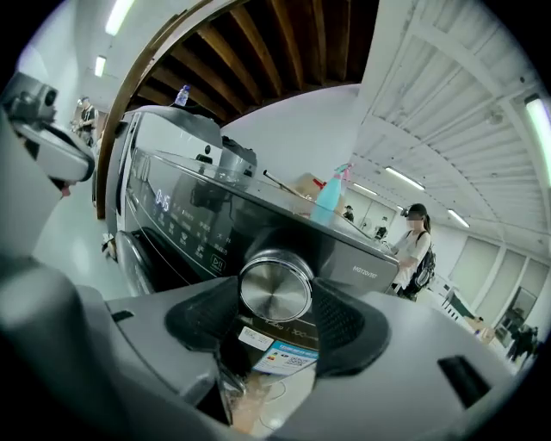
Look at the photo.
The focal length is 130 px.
distance camera to the pale blue spray bottle at (329, 197) (cm): 46.8
proximity winner the dark grey front-loading washing machine at (171, 202) vs the round brushed-metal dial at (276, 287): round brushed-metal dial
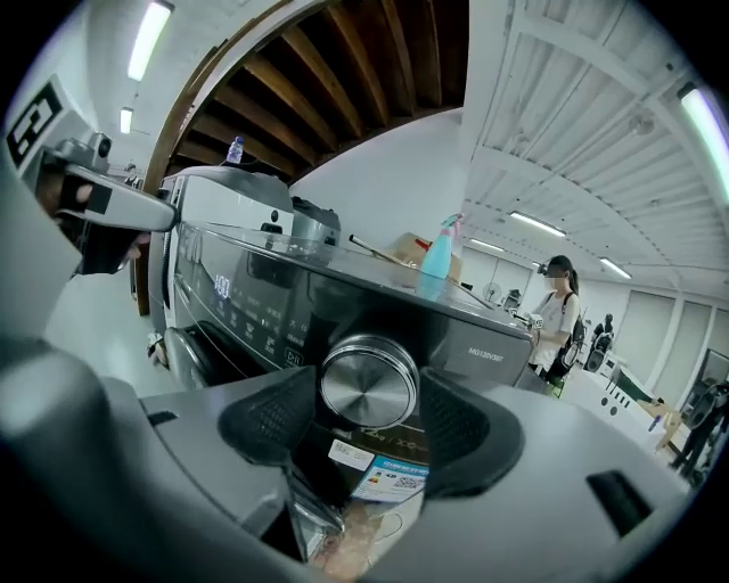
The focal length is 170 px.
distance camera to the spot at (396, 196) (cm): 148.7
proximity winner the dial at (369, 380) vs the spot at (296, 202): dial at (369, 380)
